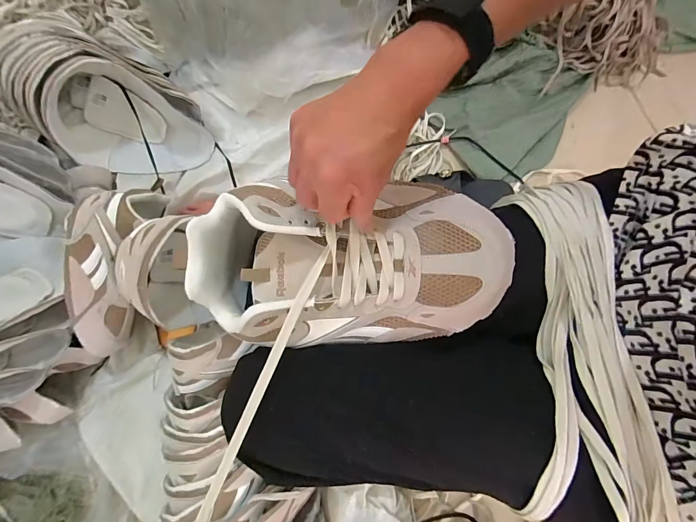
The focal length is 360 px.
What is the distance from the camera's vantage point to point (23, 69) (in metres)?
0.57

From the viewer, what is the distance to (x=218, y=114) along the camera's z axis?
71.6 cm

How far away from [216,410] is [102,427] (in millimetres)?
272

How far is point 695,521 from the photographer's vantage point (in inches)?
10.08

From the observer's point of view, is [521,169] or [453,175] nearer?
[453,175]

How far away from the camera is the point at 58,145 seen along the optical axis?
0.63 m

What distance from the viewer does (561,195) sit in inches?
12.86

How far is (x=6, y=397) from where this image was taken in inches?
19.79

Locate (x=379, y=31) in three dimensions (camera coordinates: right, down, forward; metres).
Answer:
(0.069, -0.504, 0.783)

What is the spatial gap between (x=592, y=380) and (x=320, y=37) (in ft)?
2.25

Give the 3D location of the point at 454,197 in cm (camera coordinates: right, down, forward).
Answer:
(9.3, -5.5, 31.1)

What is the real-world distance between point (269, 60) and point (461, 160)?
1.345 ft

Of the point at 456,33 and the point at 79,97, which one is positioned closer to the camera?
the point at 456,33

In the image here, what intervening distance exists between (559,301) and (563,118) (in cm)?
58.2

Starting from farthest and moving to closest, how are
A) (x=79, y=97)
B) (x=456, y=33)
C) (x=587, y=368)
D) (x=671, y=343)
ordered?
1. (x=79, y=97)
2. (x=587, y=368)
3. (x=671, y=343)
4. (x=456, y=33)

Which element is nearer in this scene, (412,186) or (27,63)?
(412,186)

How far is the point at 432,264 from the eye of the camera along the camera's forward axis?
28.4 centimetres

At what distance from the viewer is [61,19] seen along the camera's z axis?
0.63 metres

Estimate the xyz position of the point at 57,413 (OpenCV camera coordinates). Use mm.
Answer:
(-459, 242, 565)

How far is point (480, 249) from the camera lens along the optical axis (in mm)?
285

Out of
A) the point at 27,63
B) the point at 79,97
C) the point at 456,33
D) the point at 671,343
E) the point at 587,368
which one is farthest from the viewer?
the point at 79,97

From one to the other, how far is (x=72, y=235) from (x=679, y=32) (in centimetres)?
118.8

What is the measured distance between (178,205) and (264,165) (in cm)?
17.9
